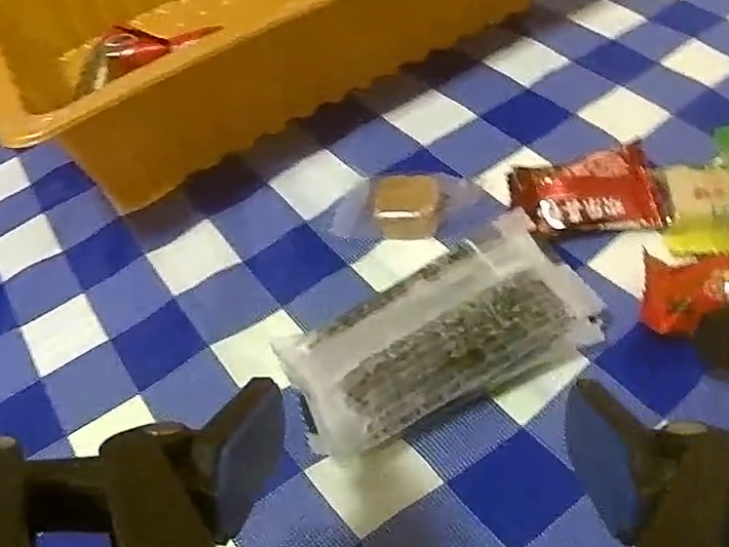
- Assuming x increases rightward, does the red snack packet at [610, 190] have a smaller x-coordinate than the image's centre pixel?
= no
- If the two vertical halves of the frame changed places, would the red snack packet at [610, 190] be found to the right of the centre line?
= no
